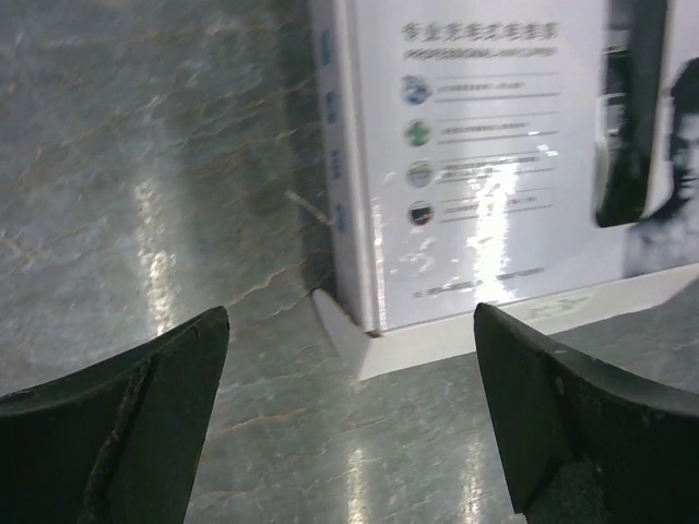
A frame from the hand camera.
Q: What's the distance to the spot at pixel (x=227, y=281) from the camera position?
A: 26 cm.
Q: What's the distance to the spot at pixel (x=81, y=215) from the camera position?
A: 23 cm.
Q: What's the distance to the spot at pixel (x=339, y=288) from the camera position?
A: 28 cm.
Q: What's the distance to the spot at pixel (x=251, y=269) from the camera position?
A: 26 cm.
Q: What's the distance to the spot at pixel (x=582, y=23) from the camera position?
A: 22 cm.
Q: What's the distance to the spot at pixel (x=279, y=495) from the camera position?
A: 31 cm.
